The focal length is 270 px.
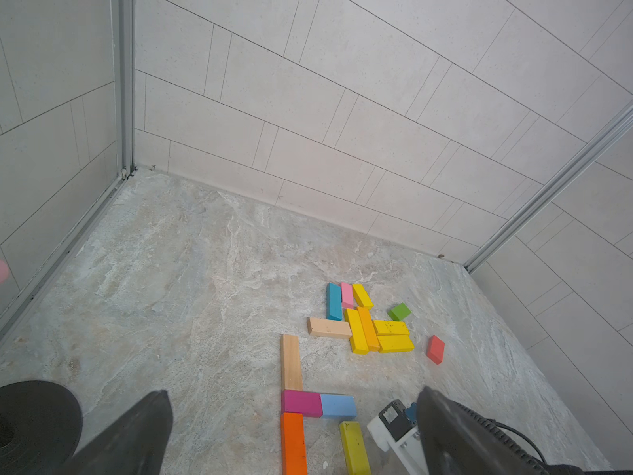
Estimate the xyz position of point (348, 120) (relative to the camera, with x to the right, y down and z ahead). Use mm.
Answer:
(74, -265, 667)

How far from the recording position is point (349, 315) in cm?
54.0

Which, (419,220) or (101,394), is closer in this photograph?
(101,394)

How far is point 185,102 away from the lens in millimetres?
579

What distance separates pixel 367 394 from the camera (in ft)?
1.447

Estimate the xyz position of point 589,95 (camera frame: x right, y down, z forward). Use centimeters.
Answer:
(67.5, -32.9, 73.9)

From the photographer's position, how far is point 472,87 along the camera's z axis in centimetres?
67.5

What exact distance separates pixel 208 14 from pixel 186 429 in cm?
64.5

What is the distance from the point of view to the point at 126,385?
0.296 meters

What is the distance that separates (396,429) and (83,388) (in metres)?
0.359

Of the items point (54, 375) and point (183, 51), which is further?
point (183, 51)

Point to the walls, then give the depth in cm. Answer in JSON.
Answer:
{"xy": [296, 123], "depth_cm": 64.7}

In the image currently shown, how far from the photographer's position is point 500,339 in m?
0.741

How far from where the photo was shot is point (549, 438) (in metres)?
0.552

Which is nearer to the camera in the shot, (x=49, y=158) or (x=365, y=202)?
(x=49, y=158)

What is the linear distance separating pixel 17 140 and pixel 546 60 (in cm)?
99.8

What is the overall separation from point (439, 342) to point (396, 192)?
15.89 inches

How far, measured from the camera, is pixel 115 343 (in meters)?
0.323
